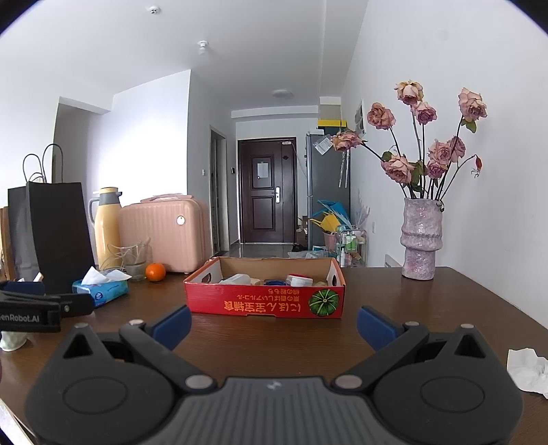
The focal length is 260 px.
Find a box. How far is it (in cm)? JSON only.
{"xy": [286, 302], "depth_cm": 48.6}
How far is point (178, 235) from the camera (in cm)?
74.7
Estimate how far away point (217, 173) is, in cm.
425.3
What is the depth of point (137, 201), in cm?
298.4
